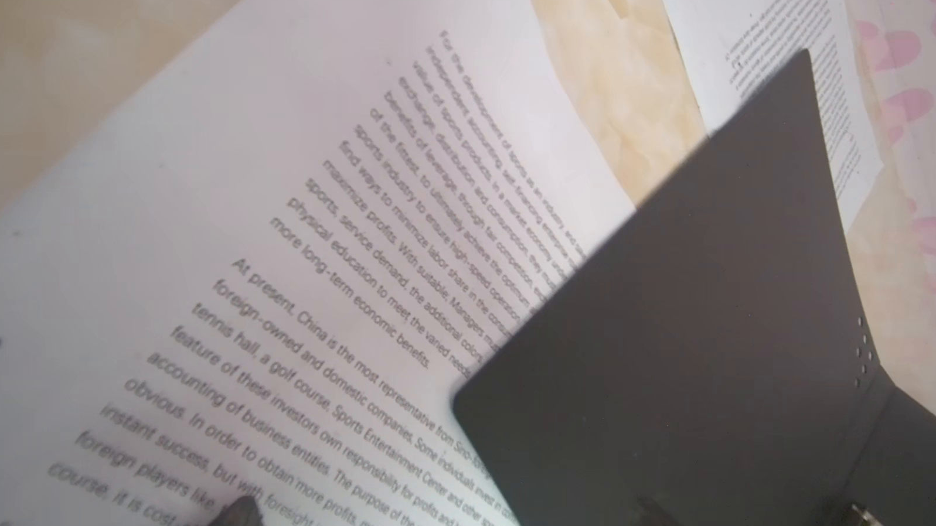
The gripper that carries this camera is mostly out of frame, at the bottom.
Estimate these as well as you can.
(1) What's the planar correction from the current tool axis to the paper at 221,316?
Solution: left 1.9 inches / up 1.7 inches
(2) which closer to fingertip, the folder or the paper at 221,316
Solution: the paper
